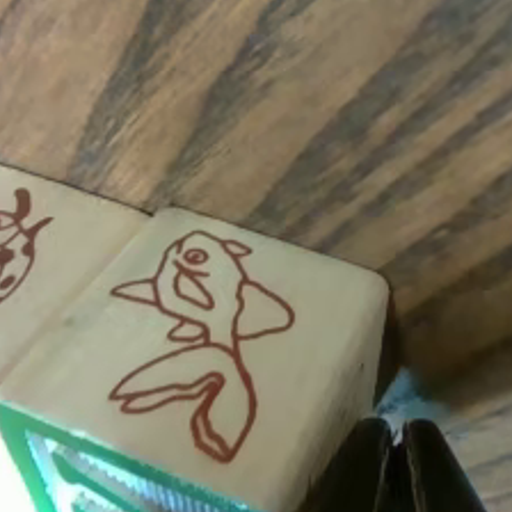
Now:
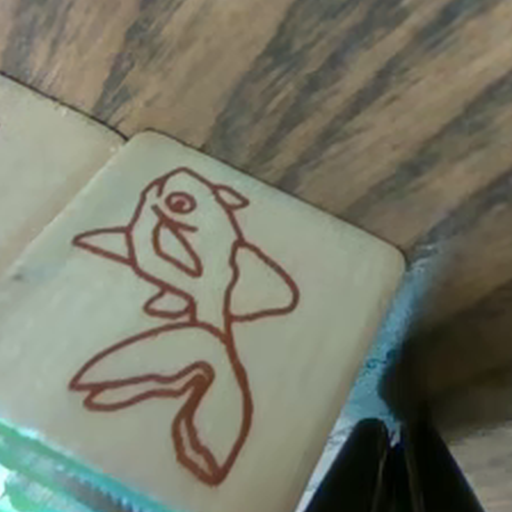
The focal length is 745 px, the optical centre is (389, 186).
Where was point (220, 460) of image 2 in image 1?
moved
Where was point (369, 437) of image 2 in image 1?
on the gripper
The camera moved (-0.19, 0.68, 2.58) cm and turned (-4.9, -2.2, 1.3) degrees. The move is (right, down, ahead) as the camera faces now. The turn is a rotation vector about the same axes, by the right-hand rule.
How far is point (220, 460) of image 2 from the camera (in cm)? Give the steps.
Same point in image 1: it moved, so can't triangulate
Depth: about 5.8 cm
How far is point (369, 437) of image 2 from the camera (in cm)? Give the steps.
Same point in image 1: it moves with the camera, so can't triangulate
Depth: about 8.5 cm
